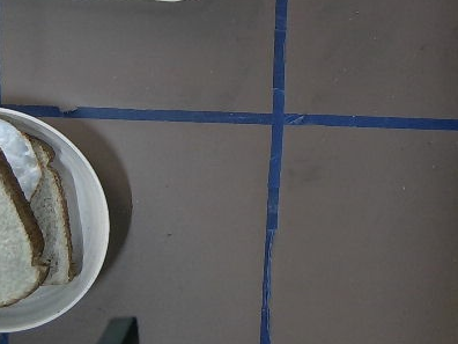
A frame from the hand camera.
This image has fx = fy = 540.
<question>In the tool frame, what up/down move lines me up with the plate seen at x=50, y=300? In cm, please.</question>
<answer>down 13.0 cm</answer>
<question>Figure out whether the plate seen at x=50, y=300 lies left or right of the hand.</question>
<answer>left</answer>
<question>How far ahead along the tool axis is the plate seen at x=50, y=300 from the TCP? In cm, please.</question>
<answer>approximately 31.3 cm</answer>
